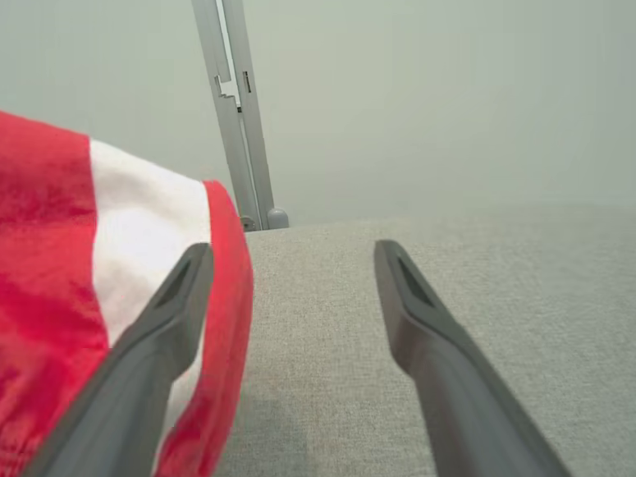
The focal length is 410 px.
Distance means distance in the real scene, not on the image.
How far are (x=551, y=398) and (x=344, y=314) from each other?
0.441 ft

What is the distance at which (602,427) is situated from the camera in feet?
0.74

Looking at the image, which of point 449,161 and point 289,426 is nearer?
point 289,426

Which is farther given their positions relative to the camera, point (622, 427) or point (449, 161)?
point (449, 161)

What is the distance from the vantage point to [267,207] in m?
0.78

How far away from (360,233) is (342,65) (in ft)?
1.21

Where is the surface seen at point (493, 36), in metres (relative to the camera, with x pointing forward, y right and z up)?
(0.647, 0.276, 0.319)

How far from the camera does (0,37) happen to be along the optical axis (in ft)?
1.94

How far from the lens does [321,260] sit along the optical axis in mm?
375

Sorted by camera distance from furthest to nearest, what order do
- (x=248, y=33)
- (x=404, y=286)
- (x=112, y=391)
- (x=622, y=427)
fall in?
1. (x=248, y=33)
2. (x=622, y=427)
3. (x=404, y=286)
4. (x=112, y=391)

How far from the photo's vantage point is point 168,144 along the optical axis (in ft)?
2.30

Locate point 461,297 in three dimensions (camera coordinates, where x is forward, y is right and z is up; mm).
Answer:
(321, 108, -45)

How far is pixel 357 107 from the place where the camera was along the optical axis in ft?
2.27

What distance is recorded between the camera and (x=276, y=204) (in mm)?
771

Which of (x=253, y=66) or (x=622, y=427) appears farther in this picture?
(x=253, y=66)

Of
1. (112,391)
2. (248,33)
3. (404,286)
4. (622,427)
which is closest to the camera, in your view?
(112,391)

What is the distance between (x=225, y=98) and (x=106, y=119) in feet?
0.71

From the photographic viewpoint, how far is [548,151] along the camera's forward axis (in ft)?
2.45

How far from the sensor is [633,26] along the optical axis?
650 mm

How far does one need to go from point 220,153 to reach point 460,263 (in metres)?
0.50

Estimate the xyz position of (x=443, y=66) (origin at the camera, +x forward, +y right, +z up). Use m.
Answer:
(0.665, 0.203, 0.279)

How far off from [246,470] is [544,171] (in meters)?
0.75

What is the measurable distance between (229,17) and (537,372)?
2.037 ft
